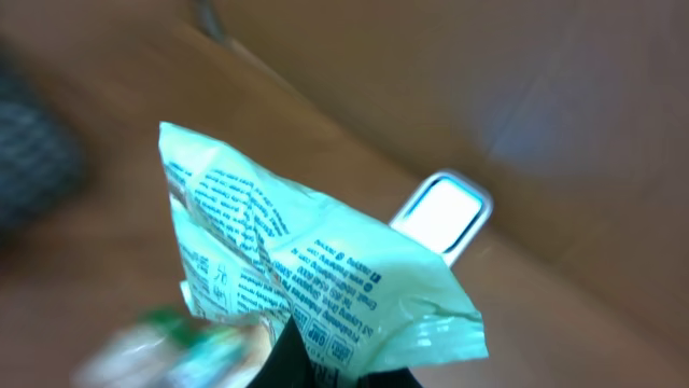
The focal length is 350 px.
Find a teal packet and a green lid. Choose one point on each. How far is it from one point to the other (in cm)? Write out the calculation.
Teal packet: pixel (291, 257), depth ≈ 8.0 cm
Green lid: pixel (164, 318), depth ≈ 39.7 cm
Offset in the image plane ≈ 23.1 cm
Depth offset = 39.7 - 8.0 = 31.7 cm
Distance = √(offset in the image plane² + depth offset²) = √(23.1² + 31.7²) = 39.2 cm
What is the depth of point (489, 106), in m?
0.41
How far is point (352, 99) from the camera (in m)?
0.59
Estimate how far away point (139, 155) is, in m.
0.60
